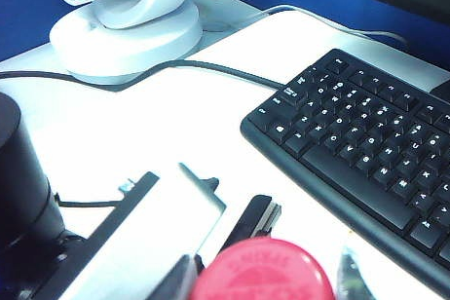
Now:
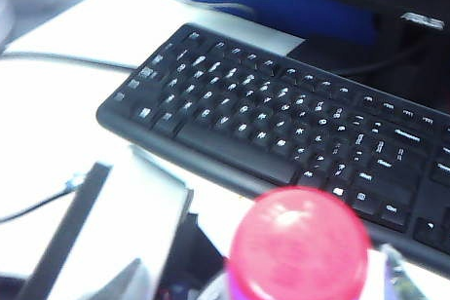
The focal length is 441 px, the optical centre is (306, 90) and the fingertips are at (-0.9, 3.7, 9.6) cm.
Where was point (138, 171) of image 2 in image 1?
[183, 187]
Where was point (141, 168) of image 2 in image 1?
[187, 184]
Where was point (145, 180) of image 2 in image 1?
[187, 196]
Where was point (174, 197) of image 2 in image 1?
[211, 214]
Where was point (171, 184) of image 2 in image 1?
[211, 203]
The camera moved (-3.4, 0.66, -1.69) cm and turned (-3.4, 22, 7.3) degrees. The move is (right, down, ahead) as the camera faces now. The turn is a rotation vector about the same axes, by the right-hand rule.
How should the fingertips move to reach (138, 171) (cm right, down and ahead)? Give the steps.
Same point in image 1: (183, 187)
Lens distortion: small
Without the rotation = (183, 187) rotated by (3.4, -22, -7.3) degrees = (-13, 206)
Parallax in x = -13 − 138 = -151 px
Pixels from centre = -13 − 306 = -319 px
Depth = (focal length × move right − pixels from centre × move ahead) ÷ parallax = (441 × (-3.4) − (-319) × (-1.69)) ÷ (-151) = (-1499.4 − 539.11) ÷ (-151) = -2038.51 ÷ (-151) = 13.5 cm
Right of the camera = (x − centre x) × depth ÷ focal length = (138 − 306) × 13.5 ÷ 441 = -5.1 cm
Down from the camera = (y − centre y) × depth ÷ focal length = (171 − 90) × 13.5 ÷ 441 = 2.5 cm
From the fingertips = (right, down, depth) − fingertips = (-5.1, 2.5, 13.5) − (-0.9, 3.7, 9.6) = (-4.2, -1.2, 3.9) cm
Between the fingers? no
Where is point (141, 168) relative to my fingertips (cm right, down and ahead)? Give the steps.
Same point in image 1: (187, 184)
Lens distortion: small
Without the rotation = (187, 184) rotated by (3.4, -22, -7.3) degrees = (-8, 202)
Parallax in x = -8 − 141 = -149 px
Pixels from centre = -8 − 306 = -314 px
Depth = (focal length × move right − pixels from centre × move ahead) ÷ parallax = (441 × (-3.4) − (-314) × (-1.69)) ÷ (-149) = (-1499.4 − 530.66) ÷ (-149) = -2030.06 ÷ (-149) = 13.6 cm
Right of the camera = (x − centre x) × depth ÷ focal length = (141 − 306) × 13.6 ÷ 441 = -5.1 cm
Down from the camera = (y − centre y) × depth ÷ focal length = (168 − 90) × 13.6 ÷ 441 = 2.4 cm
From the fingertips = (right, down, depth) − fingertips = (-5.1, 2.4, 13.6) − (-0.9, 3.7, 9.6) = (-4.2, -1.3, 4.0) cm
Between the fingers? no
